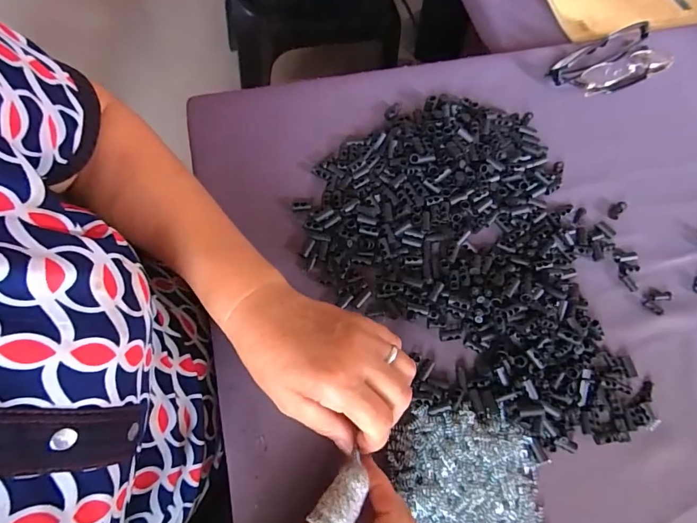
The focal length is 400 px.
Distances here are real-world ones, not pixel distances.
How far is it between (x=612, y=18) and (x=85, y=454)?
0.696m

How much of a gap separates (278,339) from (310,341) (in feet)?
0.069

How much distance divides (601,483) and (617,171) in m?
0.292

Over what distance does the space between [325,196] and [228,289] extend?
15.0 centimetres

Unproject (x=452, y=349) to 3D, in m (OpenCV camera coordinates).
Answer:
(0.088, 0.075, 0.344)

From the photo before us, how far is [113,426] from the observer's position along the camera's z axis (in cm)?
21.6

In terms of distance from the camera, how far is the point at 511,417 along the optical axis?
31.6 cm

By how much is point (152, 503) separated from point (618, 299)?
1.349 ft

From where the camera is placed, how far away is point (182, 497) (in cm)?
30.1

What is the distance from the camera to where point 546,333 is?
32.9cm

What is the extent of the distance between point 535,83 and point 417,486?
42.4 centimetres

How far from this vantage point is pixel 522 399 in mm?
316

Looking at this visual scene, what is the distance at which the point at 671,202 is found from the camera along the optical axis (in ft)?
1.332

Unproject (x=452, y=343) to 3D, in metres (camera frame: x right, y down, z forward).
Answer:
(0.089, 0.070, 0.345)

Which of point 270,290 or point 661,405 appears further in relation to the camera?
point 661,405

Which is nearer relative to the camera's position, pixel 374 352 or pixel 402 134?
pixel 374 352

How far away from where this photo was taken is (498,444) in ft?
0.995

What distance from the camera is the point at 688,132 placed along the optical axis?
0.434 meters

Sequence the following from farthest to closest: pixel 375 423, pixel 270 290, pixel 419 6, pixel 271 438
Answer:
pixel 419 6 → pixel 271 438 → pixel 270 290 → pixel 375 423

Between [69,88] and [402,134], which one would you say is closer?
[69,88]

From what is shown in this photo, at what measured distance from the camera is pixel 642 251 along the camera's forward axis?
38.4 cm

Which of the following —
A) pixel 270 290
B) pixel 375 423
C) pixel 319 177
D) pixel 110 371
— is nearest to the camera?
pixel 110 371

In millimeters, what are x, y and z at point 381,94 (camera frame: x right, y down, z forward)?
(35, -178, 432)
